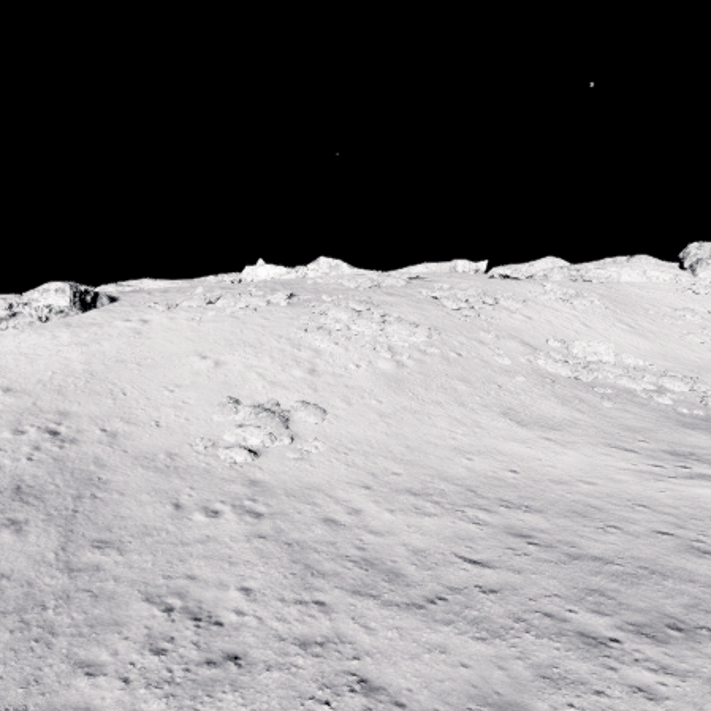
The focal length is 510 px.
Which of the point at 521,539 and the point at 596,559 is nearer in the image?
the point at 596,559

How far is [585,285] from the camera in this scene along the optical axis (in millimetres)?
48818

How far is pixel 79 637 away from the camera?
9.30 m

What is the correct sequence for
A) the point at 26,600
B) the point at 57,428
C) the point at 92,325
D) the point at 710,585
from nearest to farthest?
the point at 26,600 < the point at 710,585 < the point at 57,428 < the point at 92,325

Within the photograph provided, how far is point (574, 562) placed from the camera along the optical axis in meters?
12.2

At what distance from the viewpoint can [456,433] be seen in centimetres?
2034

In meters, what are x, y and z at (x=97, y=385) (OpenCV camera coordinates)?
(-11.29, 1.33, 22.35)

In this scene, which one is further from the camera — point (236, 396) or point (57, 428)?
point (236, 396)

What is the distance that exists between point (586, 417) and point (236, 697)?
19.4 meters

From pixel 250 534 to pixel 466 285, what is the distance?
3333 centimetres

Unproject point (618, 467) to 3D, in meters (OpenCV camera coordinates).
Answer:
(9.49, 4.06, 18.19)

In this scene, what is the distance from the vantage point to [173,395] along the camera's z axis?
2181cm

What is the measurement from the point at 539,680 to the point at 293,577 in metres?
5.30

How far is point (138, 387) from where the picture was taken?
73.5 feet

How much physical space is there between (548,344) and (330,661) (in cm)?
2676

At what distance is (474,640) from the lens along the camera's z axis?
9.54m

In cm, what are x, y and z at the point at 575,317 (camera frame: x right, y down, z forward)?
(1692, -290, 3866)

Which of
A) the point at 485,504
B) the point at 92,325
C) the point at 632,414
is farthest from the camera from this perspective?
the point at 92,325

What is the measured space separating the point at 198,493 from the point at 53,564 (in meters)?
4.19

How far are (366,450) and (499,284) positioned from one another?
30291 millimetres

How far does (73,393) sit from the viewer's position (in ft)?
70.5

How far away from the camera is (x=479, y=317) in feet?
115

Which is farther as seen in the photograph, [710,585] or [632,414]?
[632,414]
